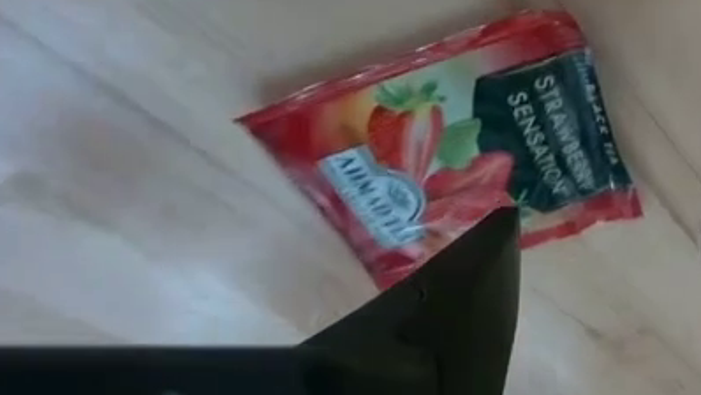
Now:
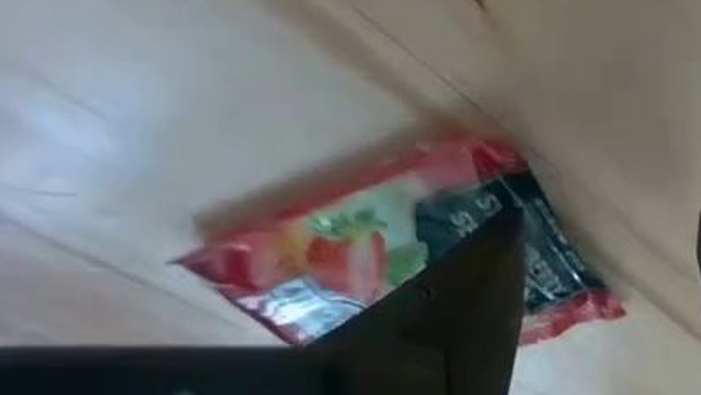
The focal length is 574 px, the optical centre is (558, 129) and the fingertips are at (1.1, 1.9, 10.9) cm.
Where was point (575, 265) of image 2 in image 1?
[609, 158]
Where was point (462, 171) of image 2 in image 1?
[525, 49]
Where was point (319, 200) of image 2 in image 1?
[390, 65]
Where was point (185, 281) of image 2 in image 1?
[240, 142]
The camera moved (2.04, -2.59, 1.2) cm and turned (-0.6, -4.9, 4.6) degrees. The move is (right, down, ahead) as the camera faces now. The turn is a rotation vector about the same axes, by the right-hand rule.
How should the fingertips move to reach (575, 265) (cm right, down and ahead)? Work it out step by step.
In image 1: (609, 158)
Lens distortion: small
Corrected for the turn = (609, 158) rotated by (0.6, 4.9, -4.6) degrees = (661, 146)
Disparity in y = 146 - 265 = -119 px
Pixels from centre = 146 - 129 = 17 px
Depth = (focal length * move down - pixels from centre * move ahead) / disparity = (574 * (-2.59) - 17 * 1.2) / (-119) = (-1486.66 - 20.4) / (-119) = -1507.06 / (-119) = 12.7 cm
Right of the camera = (x - centre x) * depth / focal length = (575 - 558) * 12.7 / 574 = 0.4 cm
Down from the camera = (y - centre y) * depth / focal length = (265 - 129) * 12.7 / 574 = 3.0 cm
Offset = (right, down, depth) - fingertips = (0.4, 3.0, 12.7) - (1.1, 1.9, 10.9) = (-0.7, 1.1, 1.8) cm
Between the fingers? maybe
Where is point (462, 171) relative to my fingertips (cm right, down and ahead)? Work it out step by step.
In image 1: (525, 49)
Lens distortion: small
Corrected for the turn = (525, 49) rotated by (0.6, 4.9, -4.6) degrees = (568, 44)
Disparity in y = 44 - 171 = -127 px
Pixels from centre = 44 - 129 = -85 px
Depth = (focal length * move down - pixels from centre * move ahead) / disparity = (574 * (-2.59) - (-85) * 1.2) / (-127) = (-1486.66 - (-102)) / (-127) = -1384.66 / (-127) = 10.9 cm
Right of the camera = (x - centre x) * depth / focal length = (462 - 558) * 10.9 / 574 = -1.8 cm
Down from the camera = (y - centre y) * depth / focal length = (171 - 129) * 10.9 / 574 = 0.8 cm
Offset = (right, down, depth) - fingertips = (-1.8, 0.8, 10.9) - (1.1, 1.9, 10.9) = (-2.9, -1.1, 0.0) cm
Between the fingers? maybe
